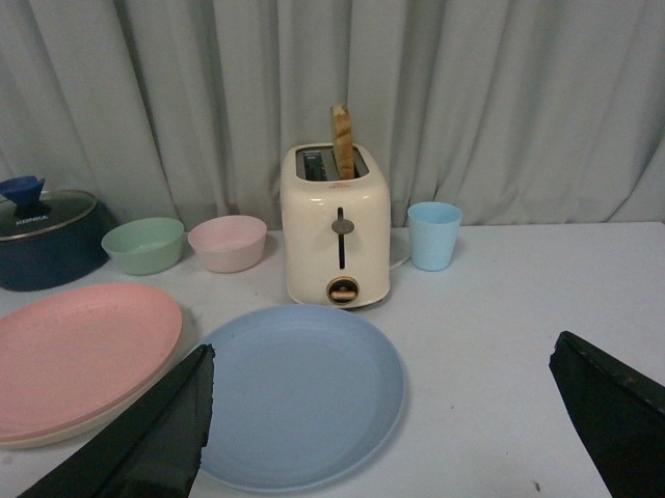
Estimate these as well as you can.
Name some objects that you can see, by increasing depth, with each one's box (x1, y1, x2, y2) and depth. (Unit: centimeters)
1. blue plate: [202, 305, 405, 493]; 41.9 cm
2. cream toaster: [281, 143, 391, 308]; 45.8 cm
3. pink plate: [0, 283, 182, 447]; 46.9 cm
4. bread slice: [330, 104, 354, 179]; 50.3 cm
5. light blue cup: [407, 201, 462, 272]; 58.0 cm
6. dark blue pot: [0, 191, 116, 292]; 58.3 cm
7. pink bowl: [188, 216, 267, 273]; 69.2 cm
8. green bowl: [101, 217, 184, 275]; 69.3 cm

